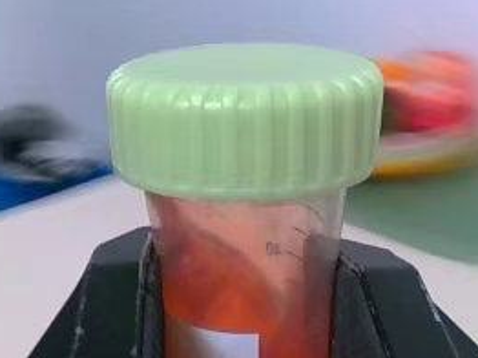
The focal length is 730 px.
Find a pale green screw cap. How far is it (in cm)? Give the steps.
Location: (234, 123)
Edges: (110, 122), (378, 122)
Span in pixels = 378 - 110 = 268 px
Real span ~ 2.9 cm
Depth = focal length * real span / span in pixels = 730 * 2.9 / 268 = 7.9 cm
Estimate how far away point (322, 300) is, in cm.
9.1
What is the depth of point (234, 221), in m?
0.081
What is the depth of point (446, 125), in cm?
62.2
